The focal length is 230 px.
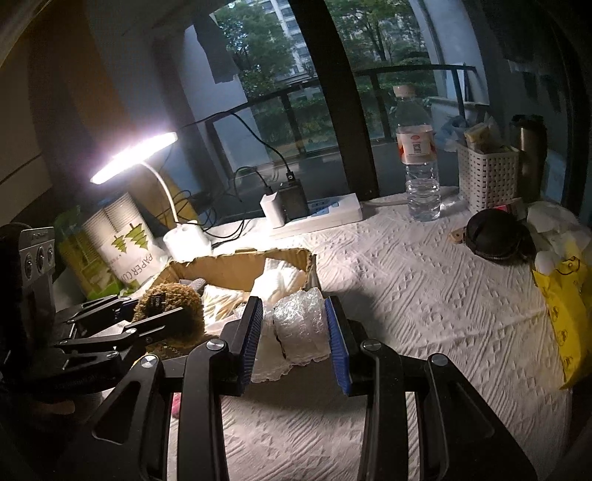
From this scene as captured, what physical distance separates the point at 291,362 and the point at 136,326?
108 millimetres

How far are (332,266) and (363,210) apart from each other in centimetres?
16.5

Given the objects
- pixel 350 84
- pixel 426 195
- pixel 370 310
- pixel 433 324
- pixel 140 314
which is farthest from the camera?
pixel 350 84

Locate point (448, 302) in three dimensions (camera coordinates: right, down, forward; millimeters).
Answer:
(178, 69, 210)

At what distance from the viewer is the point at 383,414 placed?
45 mm

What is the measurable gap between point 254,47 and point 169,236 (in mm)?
501

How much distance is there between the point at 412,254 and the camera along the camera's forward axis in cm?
29.4

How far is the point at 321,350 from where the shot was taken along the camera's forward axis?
11.2 cm

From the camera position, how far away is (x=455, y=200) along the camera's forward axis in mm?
351

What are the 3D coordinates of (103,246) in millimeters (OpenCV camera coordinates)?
(-423, 10, 380)

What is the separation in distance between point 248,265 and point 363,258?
16.5cm

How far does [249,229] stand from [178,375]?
0.466m

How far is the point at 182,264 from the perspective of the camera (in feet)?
1.168

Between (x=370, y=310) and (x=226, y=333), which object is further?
(x=370, y=310)

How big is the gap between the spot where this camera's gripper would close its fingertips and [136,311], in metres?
0.134

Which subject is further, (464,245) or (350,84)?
(350,84)

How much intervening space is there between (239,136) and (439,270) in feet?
1.751

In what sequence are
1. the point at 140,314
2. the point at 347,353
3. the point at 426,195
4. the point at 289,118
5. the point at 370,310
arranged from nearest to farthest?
the point at 347,353 < the point at 140,314 < the point at 370,310 < the point at 426,195 < the point at 289,118

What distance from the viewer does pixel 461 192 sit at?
1.104ft

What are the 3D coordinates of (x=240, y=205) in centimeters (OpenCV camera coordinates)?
(-14.6, -10.3, 62.5)

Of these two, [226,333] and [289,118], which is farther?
[289,118]

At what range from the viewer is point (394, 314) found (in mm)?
230

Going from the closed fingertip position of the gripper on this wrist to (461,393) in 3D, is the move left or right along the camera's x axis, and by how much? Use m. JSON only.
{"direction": "right", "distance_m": 0.054}

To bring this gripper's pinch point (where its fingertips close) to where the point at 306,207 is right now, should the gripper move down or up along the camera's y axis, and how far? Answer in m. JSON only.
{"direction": "up", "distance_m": 0.101}

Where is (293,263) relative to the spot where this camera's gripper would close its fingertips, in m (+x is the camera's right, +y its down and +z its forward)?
(0.000, -0.009, 0.159)

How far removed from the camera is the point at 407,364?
0.226 feet

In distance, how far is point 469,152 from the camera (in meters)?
0.261
